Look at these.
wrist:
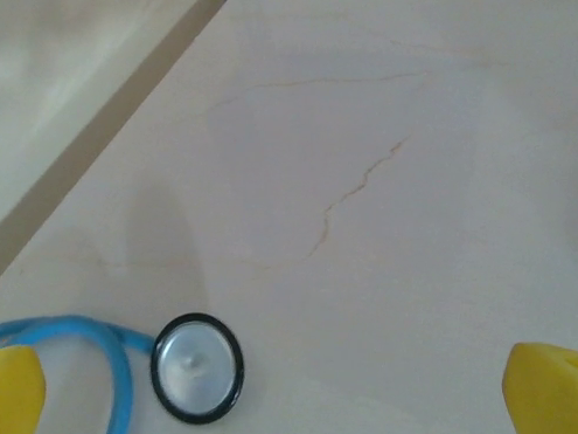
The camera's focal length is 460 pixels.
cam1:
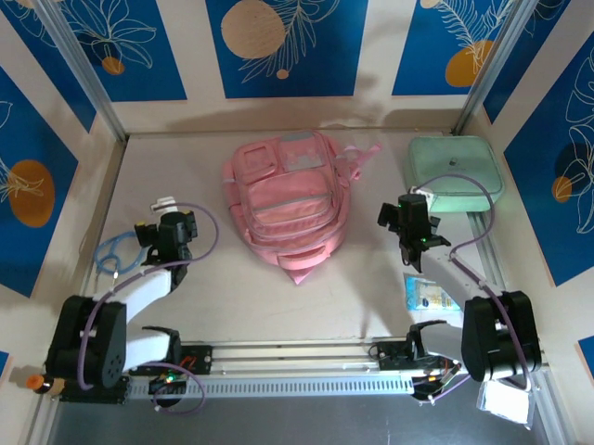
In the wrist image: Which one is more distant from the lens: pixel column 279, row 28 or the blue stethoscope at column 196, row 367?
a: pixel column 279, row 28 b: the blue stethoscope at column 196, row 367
a

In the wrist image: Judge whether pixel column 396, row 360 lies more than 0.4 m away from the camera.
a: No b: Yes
a

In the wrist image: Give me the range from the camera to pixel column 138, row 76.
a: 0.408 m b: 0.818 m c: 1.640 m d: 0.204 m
a

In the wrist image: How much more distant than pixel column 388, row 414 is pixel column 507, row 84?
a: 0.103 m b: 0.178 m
a

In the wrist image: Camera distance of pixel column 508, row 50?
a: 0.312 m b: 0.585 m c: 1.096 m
a

